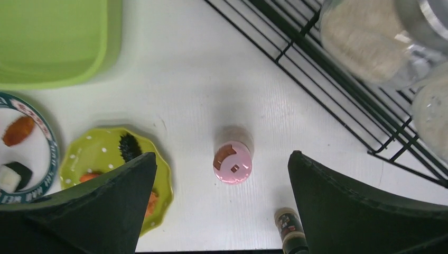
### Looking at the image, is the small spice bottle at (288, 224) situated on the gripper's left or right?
right

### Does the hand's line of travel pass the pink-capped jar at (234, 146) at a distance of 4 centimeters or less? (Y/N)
N

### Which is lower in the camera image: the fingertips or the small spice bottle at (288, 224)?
the small spice bottle at (288, 224)

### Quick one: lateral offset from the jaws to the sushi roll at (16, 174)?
left: 34.4 centimeters

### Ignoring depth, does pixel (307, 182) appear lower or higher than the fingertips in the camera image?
lower

